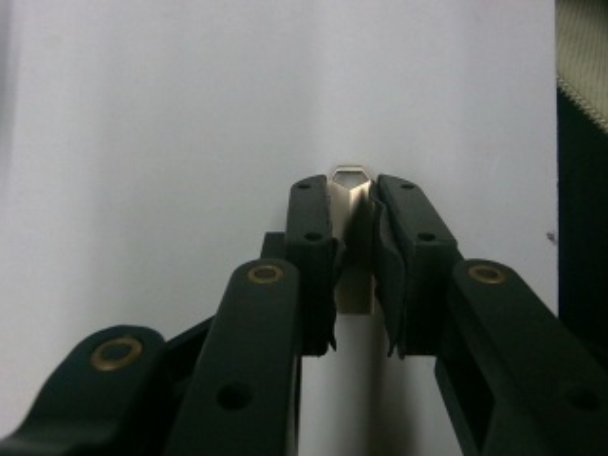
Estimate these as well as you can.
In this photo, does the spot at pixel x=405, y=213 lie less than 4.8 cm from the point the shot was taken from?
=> nope
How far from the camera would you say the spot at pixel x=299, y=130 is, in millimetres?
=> It's roughly 113 mm from the lens.
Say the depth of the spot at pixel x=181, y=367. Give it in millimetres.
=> I'd estimate 70 mm.
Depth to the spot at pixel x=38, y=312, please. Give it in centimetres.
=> Looks like 11.6 cm.
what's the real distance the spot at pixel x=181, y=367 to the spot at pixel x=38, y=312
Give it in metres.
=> 0.069 m
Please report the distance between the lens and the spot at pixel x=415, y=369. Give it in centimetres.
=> 10.7 cm.
